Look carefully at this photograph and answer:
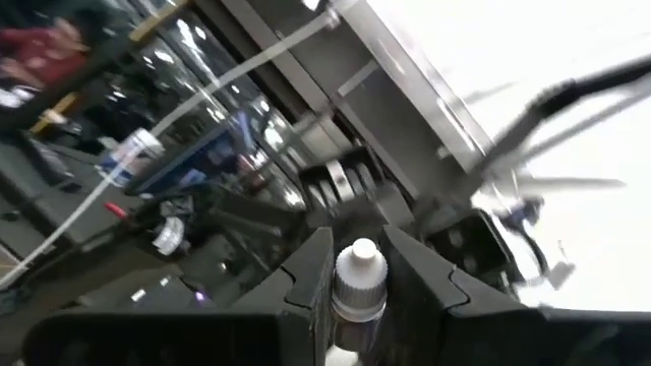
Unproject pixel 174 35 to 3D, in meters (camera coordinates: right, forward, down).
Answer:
(-1.294, 2.745, -1.274)

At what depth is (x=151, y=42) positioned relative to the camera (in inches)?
107.66

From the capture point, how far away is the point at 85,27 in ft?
8.00

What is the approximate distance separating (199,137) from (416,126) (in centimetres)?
251.0

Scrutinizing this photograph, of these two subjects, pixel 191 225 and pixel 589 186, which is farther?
pixel 589 186

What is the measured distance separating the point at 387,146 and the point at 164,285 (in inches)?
92.60

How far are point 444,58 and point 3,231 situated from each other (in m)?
3.30

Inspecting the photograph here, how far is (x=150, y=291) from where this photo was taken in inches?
36.92

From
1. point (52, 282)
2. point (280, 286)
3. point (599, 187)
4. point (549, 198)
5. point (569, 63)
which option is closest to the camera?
point (280, 286)

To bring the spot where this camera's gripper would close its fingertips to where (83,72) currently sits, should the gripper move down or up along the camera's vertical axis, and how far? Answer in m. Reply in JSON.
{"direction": "up", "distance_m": 0.314}

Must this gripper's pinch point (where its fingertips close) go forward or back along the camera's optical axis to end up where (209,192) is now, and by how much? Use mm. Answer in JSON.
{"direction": "forward", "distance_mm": 312}

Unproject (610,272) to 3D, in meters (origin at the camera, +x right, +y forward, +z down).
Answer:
(2.272, 2.624, 0.696)

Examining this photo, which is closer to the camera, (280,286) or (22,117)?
(280,286)

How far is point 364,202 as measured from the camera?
0.22 m

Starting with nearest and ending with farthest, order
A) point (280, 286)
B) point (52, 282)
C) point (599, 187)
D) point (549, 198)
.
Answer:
1. point (280, 286)
2. point (52, 282)
3. point (599, 187)
4. point (549, 198)

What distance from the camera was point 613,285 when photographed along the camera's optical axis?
260.0cm

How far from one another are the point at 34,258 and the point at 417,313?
913 millimetres

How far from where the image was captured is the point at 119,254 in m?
0.41

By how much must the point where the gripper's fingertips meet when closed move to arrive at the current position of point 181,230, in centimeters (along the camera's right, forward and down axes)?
(-19.3, 29.8, 3.5)

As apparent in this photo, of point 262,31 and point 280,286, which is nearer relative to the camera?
point 280,286

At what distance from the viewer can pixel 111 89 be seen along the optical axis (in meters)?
2.69

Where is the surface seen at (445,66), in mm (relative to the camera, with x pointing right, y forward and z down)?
(1031, 2903, -1063)

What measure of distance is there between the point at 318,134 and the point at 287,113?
33.2 cm

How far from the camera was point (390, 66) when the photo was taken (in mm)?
2874

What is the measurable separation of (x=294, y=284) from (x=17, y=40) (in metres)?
2.75

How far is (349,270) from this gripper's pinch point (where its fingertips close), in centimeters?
2.2

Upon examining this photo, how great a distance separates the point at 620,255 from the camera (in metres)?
2.59
